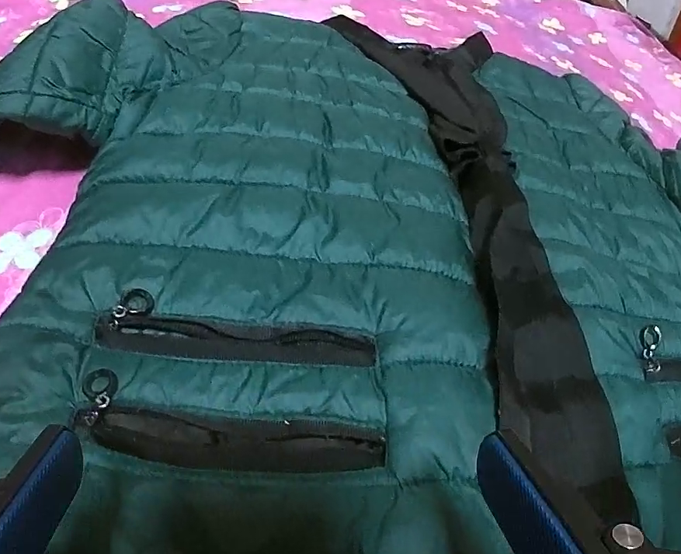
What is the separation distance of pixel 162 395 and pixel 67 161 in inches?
7.98

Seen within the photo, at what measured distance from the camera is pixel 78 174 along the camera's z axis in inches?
10.60

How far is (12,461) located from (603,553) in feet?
0.57

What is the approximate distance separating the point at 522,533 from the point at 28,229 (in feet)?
0.91

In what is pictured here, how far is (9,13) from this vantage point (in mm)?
442

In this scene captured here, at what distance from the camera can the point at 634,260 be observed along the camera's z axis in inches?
10.79

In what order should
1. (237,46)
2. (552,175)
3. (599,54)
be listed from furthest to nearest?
(599,54) → (237,46) → (552,175)

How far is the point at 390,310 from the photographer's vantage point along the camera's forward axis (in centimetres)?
20.0

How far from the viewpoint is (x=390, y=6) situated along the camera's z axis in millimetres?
580

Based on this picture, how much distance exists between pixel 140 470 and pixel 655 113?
29.87 inches

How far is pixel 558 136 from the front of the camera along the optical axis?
1.217 feet

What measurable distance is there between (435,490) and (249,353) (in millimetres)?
86

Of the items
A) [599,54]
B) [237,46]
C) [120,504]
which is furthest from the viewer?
[599,54]

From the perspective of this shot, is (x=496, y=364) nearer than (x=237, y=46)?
Yes

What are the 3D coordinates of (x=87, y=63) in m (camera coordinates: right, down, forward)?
(-0.154, -0.139, 0.250)

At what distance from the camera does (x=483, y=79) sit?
0.41m

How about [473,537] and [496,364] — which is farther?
[496,364]

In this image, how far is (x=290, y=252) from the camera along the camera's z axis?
217 mm

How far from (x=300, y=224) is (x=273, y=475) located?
11.9 cm

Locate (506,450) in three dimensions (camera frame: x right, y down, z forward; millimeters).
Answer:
(39, 39, 101)

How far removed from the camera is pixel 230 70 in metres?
0.32

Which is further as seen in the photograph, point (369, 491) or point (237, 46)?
point (237, 46)

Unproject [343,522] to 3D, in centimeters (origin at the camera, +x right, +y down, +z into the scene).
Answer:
(0.3, 7.7, 13.7)
